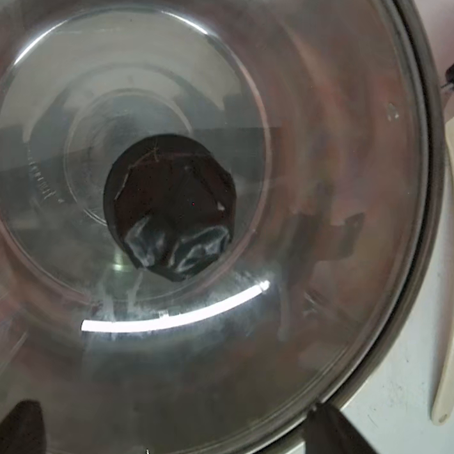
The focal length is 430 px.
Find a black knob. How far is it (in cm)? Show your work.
Location: (168, 206)
Opposite edges: (126, 150), (215, 261)
Size in the image = sqrt((215 - 126)**2 + (261 - 150)**2) = 142 px
Physical size ~ 4.4 cm
Depth = focal length * physical size / size in the image = 430 * 4.4 / 142 = 13.3 cm
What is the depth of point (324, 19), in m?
0.216
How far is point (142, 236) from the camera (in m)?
0.129
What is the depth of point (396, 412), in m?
0.359
